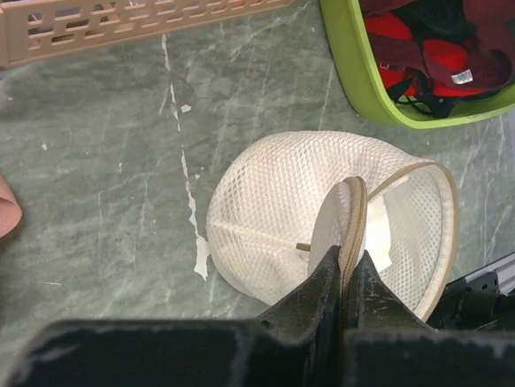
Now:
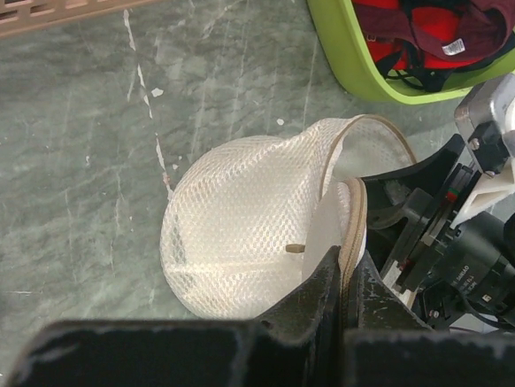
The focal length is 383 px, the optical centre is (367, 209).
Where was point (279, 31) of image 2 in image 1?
[298, 57]
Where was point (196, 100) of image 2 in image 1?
[220, 117]
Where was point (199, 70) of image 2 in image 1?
[224, 89]
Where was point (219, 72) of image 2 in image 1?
[243, 92]
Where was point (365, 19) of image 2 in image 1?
[378, 48]
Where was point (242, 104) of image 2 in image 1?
[262, 122]
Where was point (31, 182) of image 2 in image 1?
[70, 184]
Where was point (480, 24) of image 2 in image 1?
[486, 60]
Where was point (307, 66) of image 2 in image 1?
[323, 90]
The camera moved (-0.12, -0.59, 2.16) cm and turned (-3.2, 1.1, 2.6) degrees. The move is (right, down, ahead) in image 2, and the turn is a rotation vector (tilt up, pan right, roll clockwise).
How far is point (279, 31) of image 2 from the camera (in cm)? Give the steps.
Same point in image 1: (298, 57)
Lens distortion: small
Without the rotation = (298, 57) rotated by (3.2, -1.1, -2.6) degrees = (281, 35)
Disparity in y = 35 − 31 = 4 px, too small to triangulate
Depth by eye ≈ 38.3 cm
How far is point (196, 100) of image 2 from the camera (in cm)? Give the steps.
Same point in image 1: (220, 117)
Lens distortion: small
Without the rotation = (220, 117) rotated by (3.2, -1.1, -2.6) degrees = (205, 100)
Disparity in x = 205 − 196 = 9 px, too small to triangulate
Depth by eye ≈ 32.6 cm
